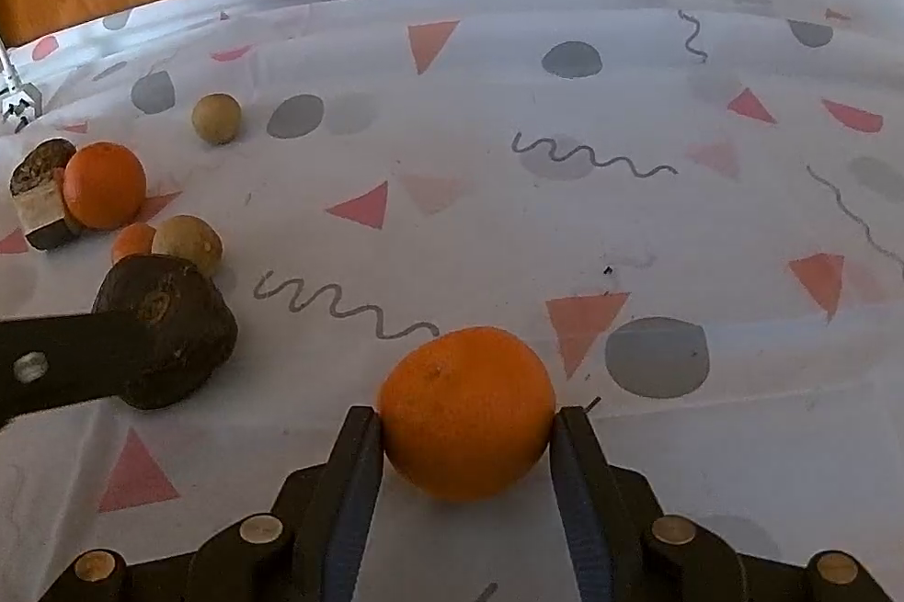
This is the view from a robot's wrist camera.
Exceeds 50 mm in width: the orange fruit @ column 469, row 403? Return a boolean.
false

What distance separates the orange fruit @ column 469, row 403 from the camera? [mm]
The depth at the orange fruit @ column 469, row 403 is 110 mm.

